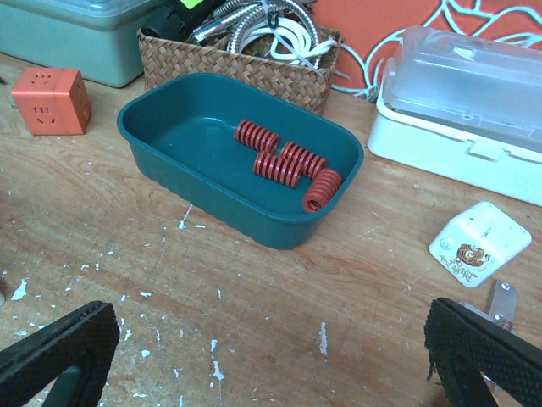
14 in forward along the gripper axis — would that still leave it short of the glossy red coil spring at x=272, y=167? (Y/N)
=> N
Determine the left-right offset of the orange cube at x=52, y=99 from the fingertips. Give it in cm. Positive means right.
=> -24.7
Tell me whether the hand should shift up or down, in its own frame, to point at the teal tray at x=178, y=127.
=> down
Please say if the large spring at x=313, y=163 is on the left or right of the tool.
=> right
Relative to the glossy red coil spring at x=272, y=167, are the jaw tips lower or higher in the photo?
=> lower
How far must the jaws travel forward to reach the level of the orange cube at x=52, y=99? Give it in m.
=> 0.299
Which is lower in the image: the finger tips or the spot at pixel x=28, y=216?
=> the finger tips
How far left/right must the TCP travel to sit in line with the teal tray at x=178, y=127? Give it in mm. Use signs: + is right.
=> -123
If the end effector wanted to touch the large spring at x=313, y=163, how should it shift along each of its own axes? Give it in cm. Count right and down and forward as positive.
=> (4.6, 5.9, 28.9)
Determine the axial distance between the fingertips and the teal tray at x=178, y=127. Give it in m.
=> 0.347
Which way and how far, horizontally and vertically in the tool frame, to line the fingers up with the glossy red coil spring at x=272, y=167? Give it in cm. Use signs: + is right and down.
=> (-0.2, 5.9)
